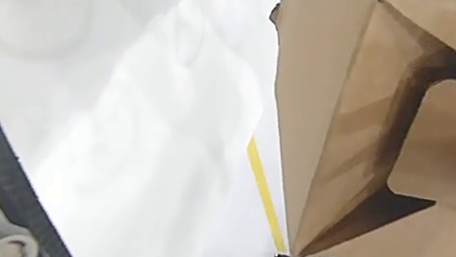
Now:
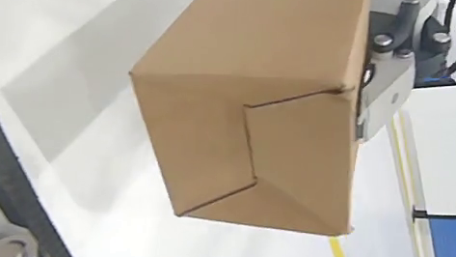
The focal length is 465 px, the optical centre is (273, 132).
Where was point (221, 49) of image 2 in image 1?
moved
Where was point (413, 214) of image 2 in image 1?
hidden
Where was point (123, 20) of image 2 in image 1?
out of view
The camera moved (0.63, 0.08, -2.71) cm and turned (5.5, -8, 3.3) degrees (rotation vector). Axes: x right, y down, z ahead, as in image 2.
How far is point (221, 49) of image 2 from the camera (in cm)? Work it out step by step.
Same point in image 1: it moved, so can't triangulate
Depth ≈ 17.4 cm
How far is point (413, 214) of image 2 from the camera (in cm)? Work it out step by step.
Same point in image 1: hidden, so can't triangulate
Depth ≈ 402.3 cm
